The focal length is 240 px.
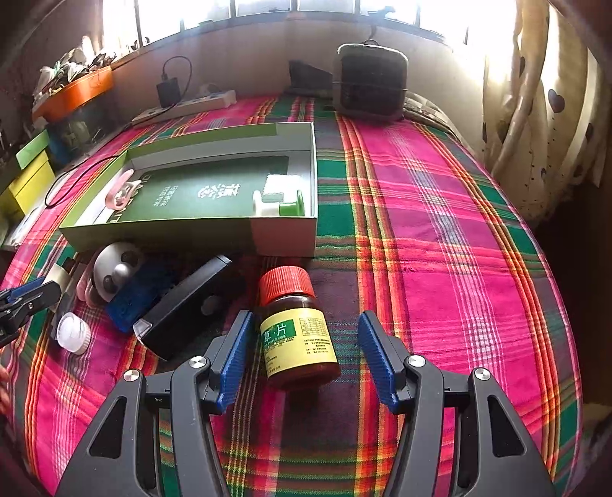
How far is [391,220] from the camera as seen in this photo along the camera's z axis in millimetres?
176

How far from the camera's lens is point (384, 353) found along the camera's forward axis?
8.1cm

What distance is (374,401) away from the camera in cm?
9.7

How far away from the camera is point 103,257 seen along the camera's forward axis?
4.66 inches

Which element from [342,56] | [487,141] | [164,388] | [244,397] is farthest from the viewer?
[487,141]

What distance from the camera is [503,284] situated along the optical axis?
0.447ft

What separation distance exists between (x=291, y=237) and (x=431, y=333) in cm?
10.1

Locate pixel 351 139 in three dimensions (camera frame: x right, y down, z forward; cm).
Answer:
(6.0, -15.0, 26.9)

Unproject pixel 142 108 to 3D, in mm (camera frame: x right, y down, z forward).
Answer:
(-456, -418, 443)

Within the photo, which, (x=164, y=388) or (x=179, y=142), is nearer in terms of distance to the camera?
(x=164, y=388)

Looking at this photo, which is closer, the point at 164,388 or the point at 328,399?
the point at 164,388

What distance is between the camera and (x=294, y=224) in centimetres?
13.0

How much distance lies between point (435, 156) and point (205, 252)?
296mm

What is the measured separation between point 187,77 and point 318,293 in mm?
613

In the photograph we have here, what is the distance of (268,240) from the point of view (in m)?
0.14

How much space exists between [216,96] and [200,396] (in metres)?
0.51

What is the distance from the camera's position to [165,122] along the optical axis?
37.6cm

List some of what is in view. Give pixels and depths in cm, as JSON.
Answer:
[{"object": "brown bottle", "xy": [298, 336], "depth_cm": 9.0}, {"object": "open green box", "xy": [214, 233], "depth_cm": 13.4}]
